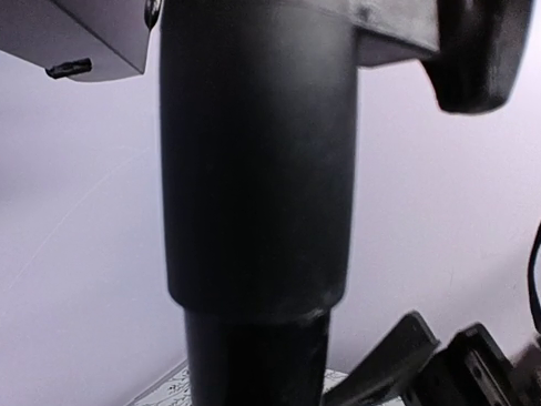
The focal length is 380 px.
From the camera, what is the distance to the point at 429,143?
53.6cm

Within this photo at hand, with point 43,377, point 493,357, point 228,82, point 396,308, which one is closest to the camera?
point 228,82

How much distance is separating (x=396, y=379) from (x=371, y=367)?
0.067 feet

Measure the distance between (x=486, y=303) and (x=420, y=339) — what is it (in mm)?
480

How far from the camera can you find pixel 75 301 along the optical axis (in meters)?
0.428

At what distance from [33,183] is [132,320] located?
261 mm

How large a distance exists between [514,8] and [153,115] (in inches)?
21.36

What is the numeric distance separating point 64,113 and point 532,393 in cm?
48.8

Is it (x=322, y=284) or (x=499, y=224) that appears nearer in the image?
(x=322, y=284)

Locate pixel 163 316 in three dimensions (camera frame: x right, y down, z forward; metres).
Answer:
(-0.178, 0.189, 0.592)

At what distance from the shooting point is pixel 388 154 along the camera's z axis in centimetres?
56.5

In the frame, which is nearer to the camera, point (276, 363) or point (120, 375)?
point (276, 363)

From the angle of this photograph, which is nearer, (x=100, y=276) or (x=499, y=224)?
(x=100, y=276)

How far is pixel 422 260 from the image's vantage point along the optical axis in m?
0.567

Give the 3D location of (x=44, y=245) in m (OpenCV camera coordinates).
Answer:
(-0.262, 0.048, 0.384)

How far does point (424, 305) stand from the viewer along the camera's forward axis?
22.67 inches

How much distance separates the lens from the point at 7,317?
33.5cm

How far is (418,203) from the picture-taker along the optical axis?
55.7cm

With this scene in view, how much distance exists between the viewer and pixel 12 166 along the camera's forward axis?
0.340m

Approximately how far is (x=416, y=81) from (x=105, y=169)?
0.463 m

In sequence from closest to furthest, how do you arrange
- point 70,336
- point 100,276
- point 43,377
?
1. point 43,377
2. point 70,336
3. point 100,276

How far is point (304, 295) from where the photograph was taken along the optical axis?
0.040 meters

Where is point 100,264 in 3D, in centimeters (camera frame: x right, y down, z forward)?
(-22.7, 8.1, 46.5)
